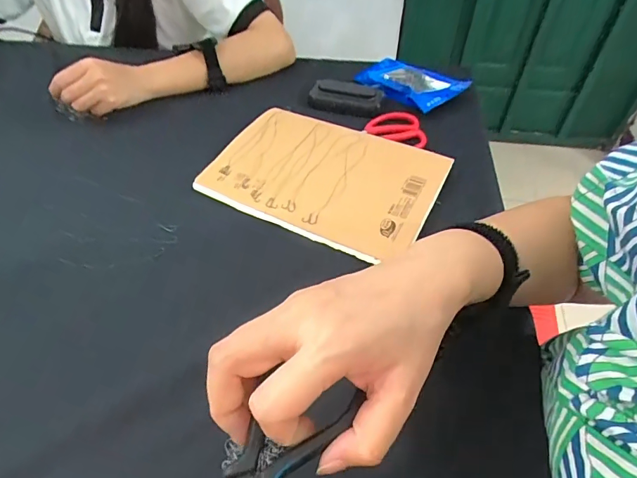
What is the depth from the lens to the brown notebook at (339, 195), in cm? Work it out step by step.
Opposite edges: (233, 139), (427, 217)
Physical size across the view ≈ 25.1 cm
Size in the image = √((427 - 233)² + (217 - 139)²) = 209 px
Focal length ≈ 420 px
Distance = focal length · physical size / size in the image = 420 · 25.1 / 209 = 50.4 cm
